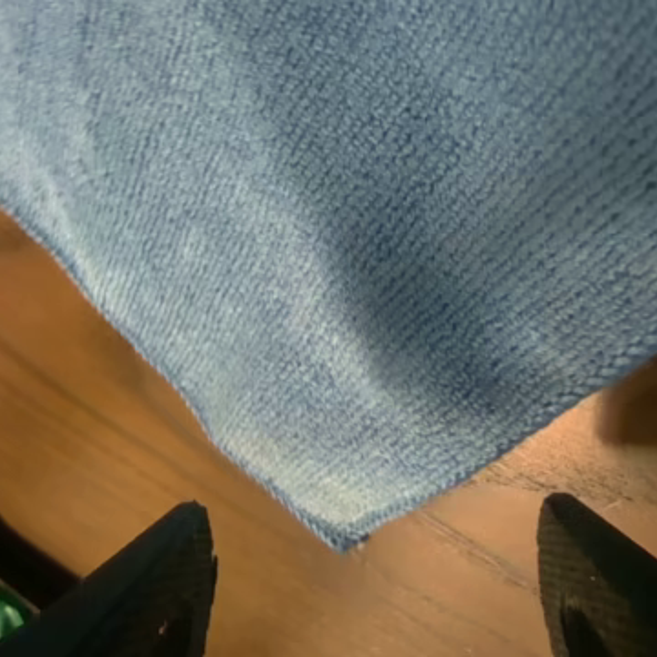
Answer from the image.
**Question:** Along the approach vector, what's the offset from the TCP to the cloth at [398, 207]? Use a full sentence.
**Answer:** The forward offset of the cloth at [398, 207] from the gripper's fingertips along the gripper's axis is 26 mm.

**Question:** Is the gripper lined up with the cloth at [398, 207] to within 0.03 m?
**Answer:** No

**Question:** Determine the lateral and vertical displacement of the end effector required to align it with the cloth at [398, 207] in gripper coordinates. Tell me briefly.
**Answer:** Go 6 mm right and 48 mm up.

